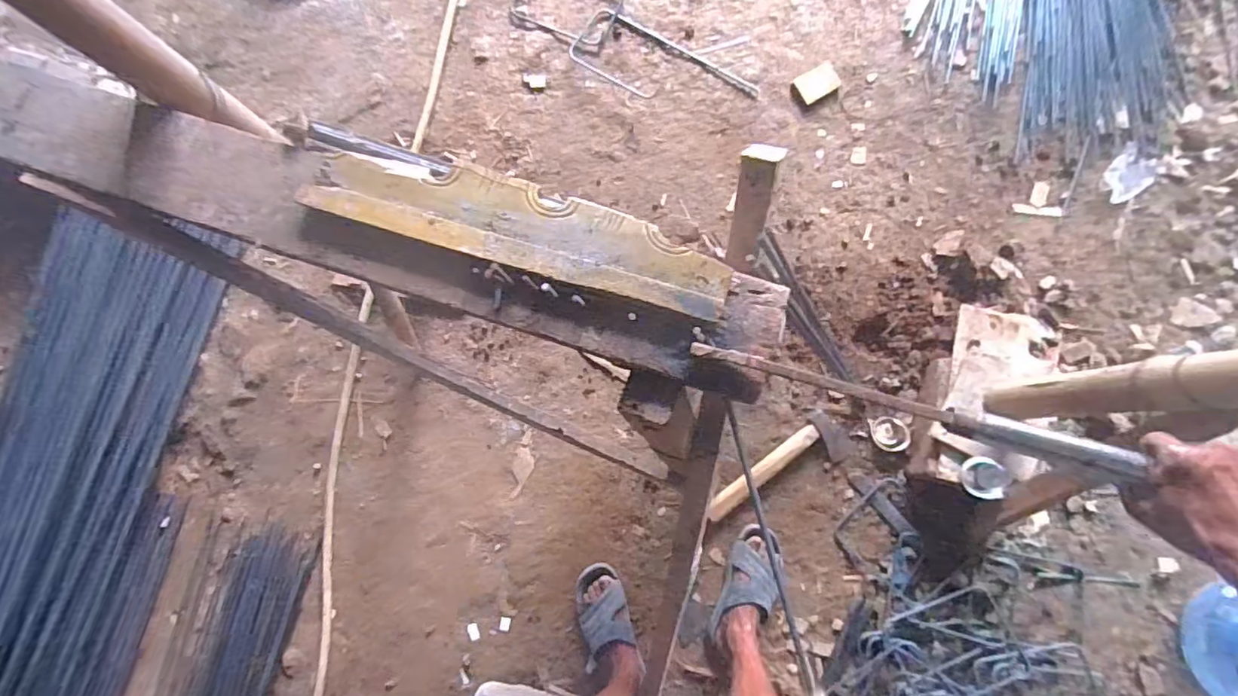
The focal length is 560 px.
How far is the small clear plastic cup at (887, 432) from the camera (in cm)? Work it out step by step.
Opposite edges: (869, 434), (911, 434)
Physical size ≈ 9.2 cm
Apparent size = 911 - 869 = 42 px
Depth = focal length · physical size / apparent size = 560 · 9.2 / 42 = 122.7 cm
